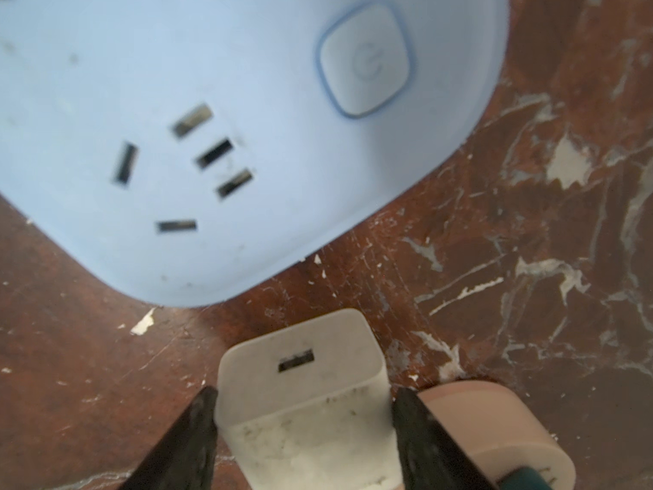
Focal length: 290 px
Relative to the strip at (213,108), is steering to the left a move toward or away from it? toward
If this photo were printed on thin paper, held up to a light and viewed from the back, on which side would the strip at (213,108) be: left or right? right
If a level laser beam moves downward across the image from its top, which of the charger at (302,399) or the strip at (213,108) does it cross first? the strip
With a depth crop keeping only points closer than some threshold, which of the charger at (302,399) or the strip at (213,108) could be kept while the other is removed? the strip
